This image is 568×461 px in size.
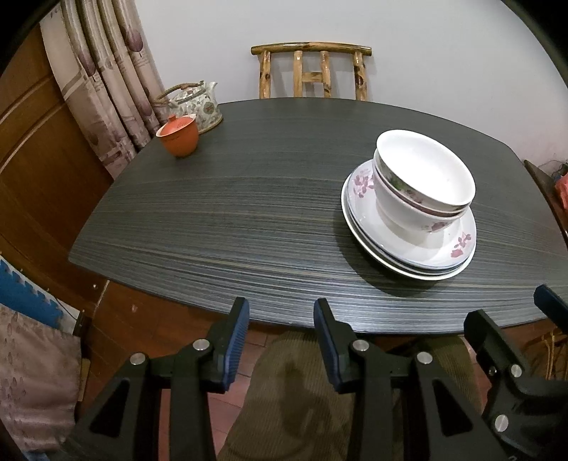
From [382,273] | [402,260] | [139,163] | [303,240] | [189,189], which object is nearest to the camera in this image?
[402,260]

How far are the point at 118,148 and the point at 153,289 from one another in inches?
32.26

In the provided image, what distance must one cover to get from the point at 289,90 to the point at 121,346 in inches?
50.89

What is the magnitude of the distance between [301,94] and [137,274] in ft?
2.372

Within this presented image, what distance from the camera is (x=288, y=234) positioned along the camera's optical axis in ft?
0.855

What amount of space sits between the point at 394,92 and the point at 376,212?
68.6 cm

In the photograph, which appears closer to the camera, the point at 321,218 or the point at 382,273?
the point at 382,273

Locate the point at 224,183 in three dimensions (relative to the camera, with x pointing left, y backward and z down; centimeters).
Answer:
(8.9, -33.1, -9.8)

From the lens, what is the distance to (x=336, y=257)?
237 millimetres

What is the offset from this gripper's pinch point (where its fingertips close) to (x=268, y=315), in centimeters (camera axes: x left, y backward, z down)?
(1.1, -7.9, 3.6)

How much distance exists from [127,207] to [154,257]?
0.169 meters

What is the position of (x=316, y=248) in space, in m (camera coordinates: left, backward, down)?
(-0.042, -0.247, 0.004)

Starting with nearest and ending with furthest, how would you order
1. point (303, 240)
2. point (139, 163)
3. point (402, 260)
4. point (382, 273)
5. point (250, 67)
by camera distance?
point (402, 260) → point (382, 273) → point (303, 240) → point (139, 163) → point (250, 67)

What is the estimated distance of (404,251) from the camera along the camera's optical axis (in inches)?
8.21

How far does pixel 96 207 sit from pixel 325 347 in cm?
54.8

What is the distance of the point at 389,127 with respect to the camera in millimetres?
396

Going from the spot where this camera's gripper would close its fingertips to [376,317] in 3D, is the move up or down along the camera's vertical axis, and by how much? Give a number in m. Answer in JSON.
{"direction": "down", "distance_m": 0.038}

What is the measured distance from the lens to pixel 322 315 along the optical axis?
0.102 metres

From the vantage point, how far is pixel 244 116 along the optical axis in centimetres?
48.6

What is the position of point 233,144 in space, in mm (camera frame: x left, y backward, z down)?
(96, -404, -205)

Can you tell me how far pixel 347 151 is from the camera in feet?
1.144

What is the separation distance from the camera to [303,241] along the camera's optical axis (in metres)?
0.253

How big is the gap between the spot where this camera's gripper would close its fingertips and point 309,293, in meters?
0.093

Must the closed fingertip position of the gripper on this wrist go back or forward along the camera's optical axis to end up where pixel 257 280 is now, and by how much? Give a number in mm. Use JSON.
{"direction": "forward", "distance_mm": 102}

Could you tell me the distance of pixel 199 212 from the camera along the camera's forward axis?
0.989 ft

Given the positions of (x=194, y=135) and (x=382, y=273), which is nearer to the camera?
(x=382, y=273)

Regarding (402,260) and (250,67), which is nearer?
(402,260)
